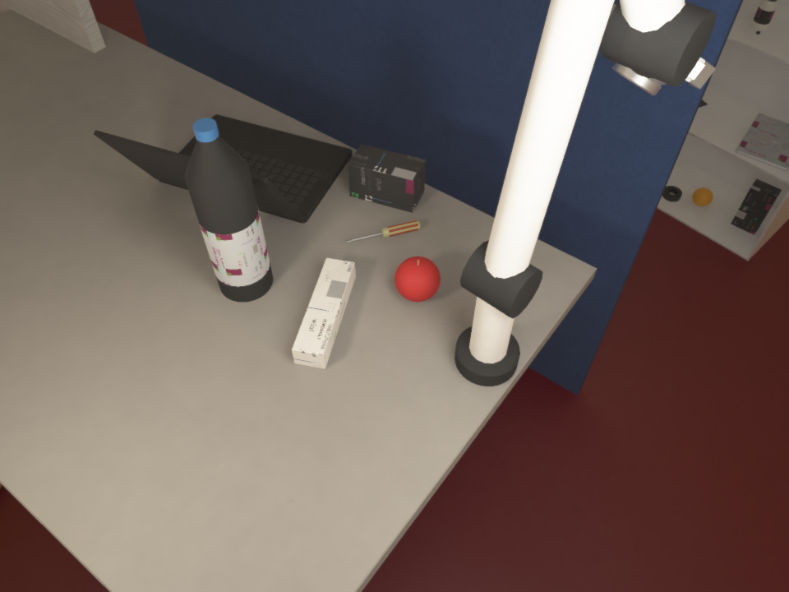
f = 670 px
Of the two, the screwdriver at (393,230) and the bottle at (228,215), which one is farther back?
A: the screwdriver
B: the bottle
A: the screwdriver
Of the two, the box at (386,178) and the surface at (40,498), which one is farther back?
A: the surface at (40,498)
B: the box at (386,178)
B: the box at (386,178)
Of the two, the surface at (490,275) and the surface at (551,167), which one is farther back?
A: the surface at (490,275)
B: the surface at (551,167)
A: the surface at (490,275)
